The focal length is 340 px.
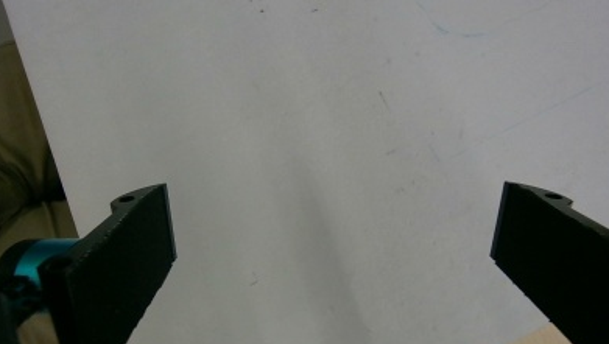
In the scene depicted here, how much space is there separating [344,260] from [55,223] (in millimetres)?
337

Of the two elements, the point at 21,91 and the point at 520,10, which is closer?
the point at 520,10

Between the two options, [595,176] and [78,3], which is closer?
[595,176]

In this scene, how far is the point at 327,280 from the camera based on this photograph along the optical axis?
22.6cm

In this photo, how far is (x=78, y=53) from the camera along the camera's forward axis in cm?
25.9

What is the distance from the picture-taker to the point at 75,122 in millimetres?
248

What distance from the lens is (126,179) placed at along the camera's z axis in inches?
9.42

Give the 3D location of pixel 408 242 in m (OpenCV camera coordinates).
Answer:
(0.070, 0.047, 0.230)

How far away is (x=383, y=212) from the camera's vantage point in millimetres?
234

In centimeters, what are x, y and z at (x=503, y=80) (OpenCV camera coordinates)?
(14.7, -6.8, 25.3)

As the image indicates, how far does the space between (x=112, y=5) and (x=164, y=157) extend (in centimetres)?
13.8

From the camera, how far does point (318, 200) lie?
0.774ft

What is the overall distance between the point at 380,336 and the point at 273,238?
0.09 meters

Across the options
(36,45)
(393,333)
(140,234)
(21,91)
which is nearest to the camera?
(140,234)

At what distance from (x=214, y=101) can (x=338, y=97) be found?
0.09 meters

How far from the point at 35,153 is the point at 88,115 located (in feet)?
0.74

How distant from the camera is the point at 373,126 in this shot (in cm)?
24.6

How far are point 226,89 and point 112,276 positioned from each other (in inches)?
7.96

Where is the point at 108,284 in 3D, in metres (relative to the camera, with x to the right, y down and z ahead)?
(-0.040, 0.023, 0.067)

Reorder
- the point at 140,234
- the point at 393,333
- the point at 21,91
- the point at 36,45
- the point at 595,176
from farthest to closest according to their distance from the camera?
1. the point at 21,91
2. the point at 36,45
3. the point at 595,176
4. the point at 393,333
5. the point at 140,234

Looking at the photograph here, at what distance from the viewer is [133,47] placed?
26.0 centimetres

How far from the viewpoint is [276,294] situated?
8.81 inches

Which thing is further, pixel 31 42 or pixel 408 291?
pixel 31 42
